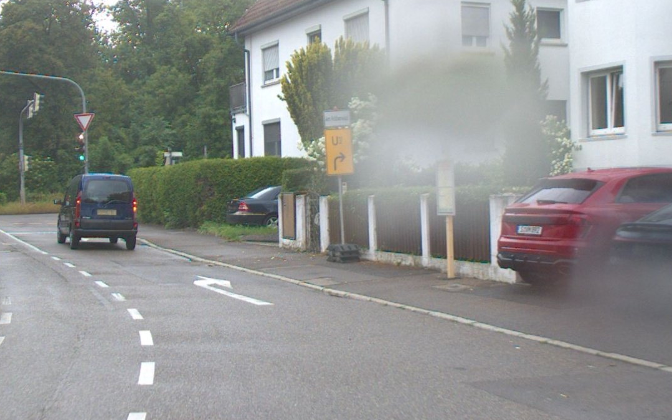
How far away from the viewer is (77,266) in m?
19.7

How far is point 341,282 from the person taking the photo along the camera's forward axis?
16.9 meters

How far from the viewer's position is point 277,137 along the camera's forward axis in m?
38.9

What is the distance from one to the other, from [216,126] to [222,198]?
3621 cm

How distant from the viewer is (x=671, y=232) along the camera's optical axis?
11.3 meters

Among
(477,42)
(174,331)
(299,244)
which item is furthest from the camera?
(477,42)

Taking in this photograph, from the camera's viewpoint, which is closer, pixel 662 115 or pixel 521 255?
pixel 521 255

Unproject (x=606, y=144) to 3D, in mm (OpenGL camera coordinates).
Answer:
(6124, 1416, -22747)

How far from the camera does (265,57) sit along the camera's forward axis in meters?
39.9

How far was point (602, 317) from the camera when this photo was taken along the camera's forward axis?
11757mm

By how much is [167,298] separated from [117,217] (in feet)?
36.9

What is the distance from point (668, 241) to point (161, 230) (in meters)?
23.7

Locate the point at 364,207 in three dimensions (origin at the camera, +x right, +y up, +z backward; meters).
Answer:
(0.58, 0.05, -20.57)

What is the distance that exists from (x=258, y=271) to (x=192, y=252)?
5.54 metres

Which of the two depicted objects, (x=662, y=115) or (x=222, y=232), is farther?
(x=222, y=232)

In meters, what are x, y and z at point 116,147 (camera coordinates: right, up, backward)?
(-14.22, 3.85, -65.26)

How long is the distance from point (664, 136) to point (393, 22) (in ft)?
36.6

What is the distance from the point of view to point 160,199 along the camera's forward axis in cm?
3478

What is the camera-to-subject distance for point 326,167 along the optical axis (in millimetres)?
23443

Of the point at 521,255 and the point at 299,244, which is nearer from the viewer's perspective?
the point at 521,255

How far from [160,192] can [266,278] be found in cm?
1725

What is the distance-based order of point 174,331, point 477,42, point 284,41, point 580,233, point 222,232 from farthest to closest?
point 284,41 → point 477,42 → point 222,232 → point 580,233 → point 174,331

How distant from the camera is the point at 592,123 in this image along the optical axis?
2342cm
